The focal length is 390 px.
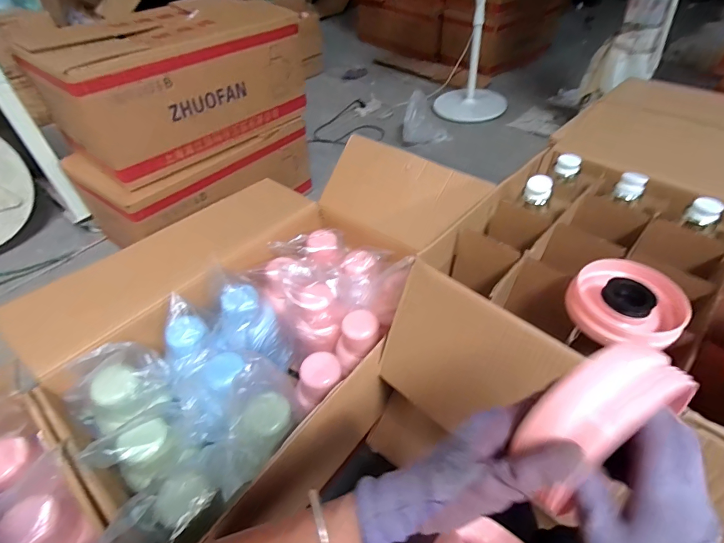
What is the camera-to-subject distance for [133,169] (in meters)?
1.080

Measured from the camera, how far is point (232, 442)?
576 mm

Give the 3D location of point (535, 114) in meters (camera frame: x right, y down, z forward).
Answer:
(0.937, -0.844, 2.085)

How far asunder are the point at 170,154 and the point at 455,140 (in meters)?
1.353

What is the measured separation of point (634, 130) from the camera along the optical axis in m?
0.840

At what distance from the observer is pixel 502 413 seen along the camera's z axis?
0.277 m

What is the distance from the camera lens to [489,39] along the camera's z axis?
226.5 centimetres

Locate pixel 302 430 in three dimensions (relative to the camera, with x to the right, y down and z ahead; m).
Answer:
(-0.092, 0.248, 0.595)

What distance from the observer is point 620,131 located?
84.0cm

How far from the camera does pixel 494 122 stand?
196.8 cm

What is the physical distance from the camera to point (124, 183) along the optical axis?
107.5 cm

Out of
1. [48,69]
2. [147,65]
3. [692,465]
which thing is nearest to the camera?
[692,465]

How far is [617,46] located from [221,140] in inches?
63.35

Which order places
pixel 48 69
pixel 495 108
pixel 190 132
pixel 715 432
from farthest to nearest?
1. pixel 495 108
2. pixel 190 132
3. pixel 48 69
4. pixel 715 432

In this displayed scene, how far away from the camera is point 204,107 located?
3.738ft

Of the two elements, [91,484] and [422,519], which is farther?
[91,484]

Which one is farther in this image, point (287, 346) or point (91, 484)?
point (287, 346)

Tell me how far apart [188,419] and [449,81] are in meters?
2.243

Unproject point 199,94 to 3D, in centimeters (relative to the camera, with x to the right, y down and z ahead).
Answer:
(-46.3, -50.4, 111.0)

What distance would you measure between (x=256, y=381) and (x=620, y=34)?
1.894m

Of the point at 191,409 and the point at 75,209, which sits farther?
the point at 75,209

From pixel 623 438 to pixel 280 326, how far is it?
760 mm

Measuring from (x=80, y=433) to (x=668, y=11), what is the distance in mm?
2168
